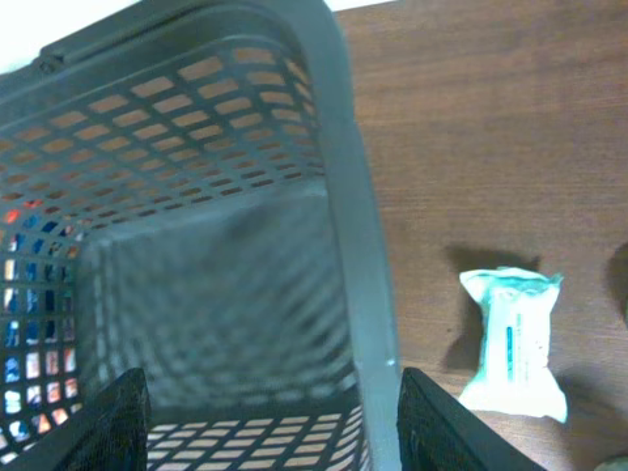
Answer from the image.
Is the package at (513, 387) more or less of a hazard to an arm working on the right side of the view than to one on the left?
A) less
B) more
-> B) more
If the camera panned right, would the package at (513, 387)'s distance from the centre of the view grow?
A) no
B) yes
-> A) no
